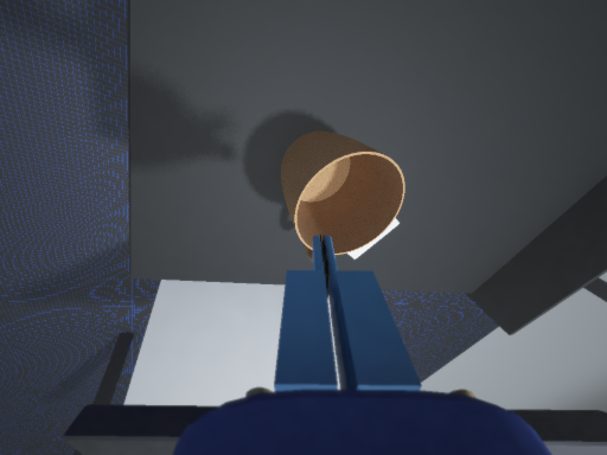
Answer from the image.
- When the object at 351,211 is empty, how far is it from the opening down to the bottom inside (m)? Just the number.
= 0.080
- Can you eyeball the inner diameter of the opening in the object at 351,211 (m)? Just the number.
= 0.085
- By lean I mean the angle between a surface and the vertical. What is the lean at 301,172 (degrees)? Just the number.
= 1
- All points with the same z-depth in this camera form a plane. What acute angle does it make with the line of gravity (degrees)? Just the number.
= 50
